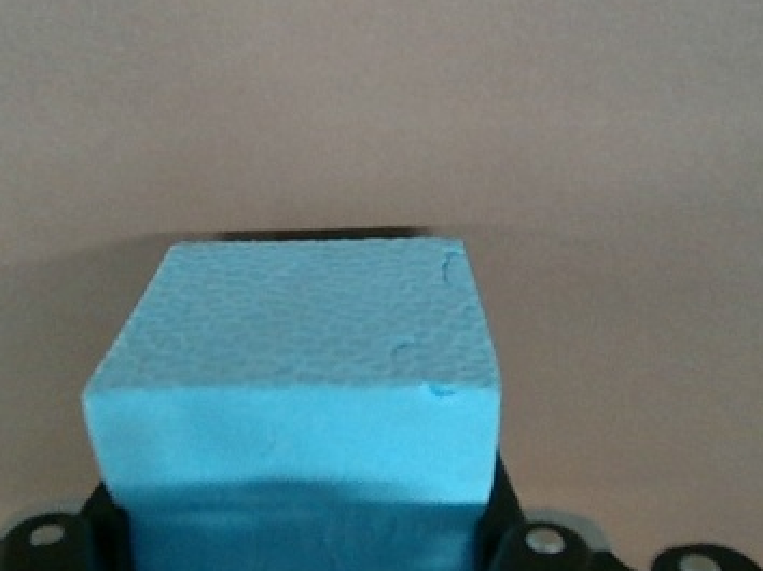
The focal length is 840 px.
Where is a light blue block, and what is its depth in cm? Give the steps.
Location: (292, 401)
Opposite edges: (100, 461), (495, 458)
Size in pixels = √((495 - 100)² + (461 - 458)²) = 395 px
Real size ≈ 5.7 cm
Depth = focal length × real size / size in pixels = 840 × 5.7 / 395 = 12.1 cm
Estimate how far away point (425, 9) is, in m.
0.17
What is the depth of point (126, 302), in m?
0.18
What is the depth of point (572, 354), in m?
0.19
